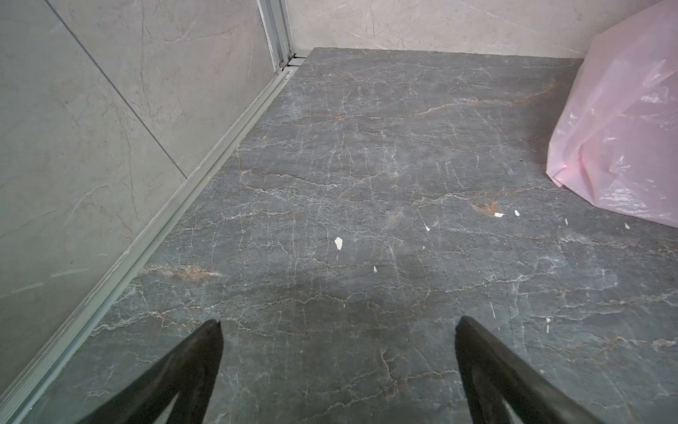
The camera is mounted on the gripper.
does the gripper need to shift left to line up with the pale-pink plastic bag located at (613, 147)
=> No.
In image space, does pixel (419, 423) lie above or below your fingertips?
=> Below.
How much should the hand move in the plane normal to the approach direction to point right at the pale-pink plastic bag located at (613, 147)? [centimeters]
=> 21.4 right, 4.0 up
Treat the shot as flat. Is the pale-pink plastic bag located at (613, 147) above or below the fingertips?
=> Above.
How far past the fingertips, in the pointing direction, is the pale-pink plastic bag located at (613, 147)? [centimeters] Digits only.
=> 11.6
